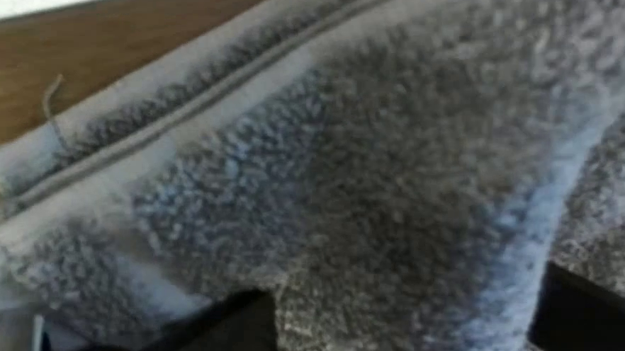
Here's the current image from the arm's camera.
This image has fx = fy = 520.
* **the spot at pixel 249,283 camera distance (centimeters):** 13.0
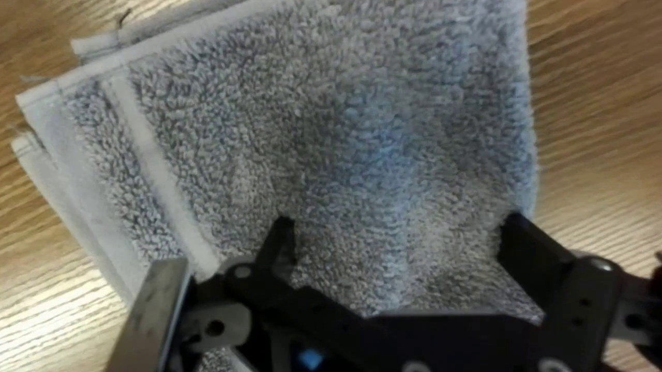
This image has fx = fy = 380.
* **the spot at pixel 215,21 camera distance (centimeters):** 13.1
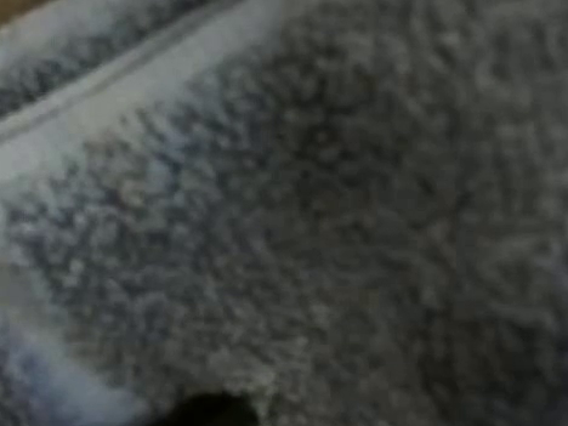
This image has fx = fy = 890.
* **the spot at pixel 125,143 camera distance (centimeters):** 11.0
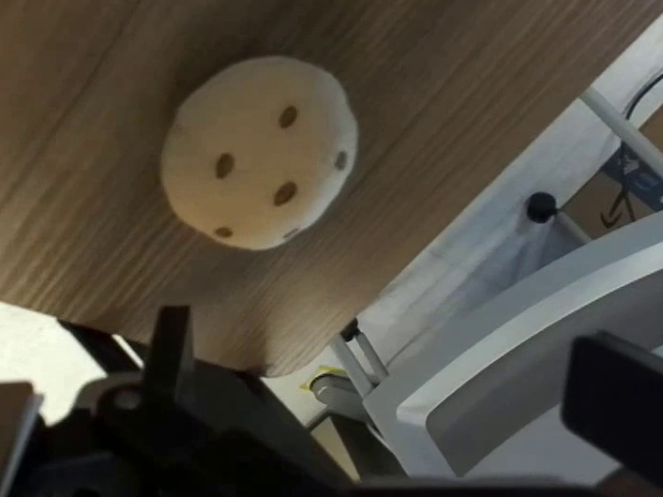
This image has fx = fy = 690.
* **the spot at pixel 393,12 camera distance (centimeters):** 18.8
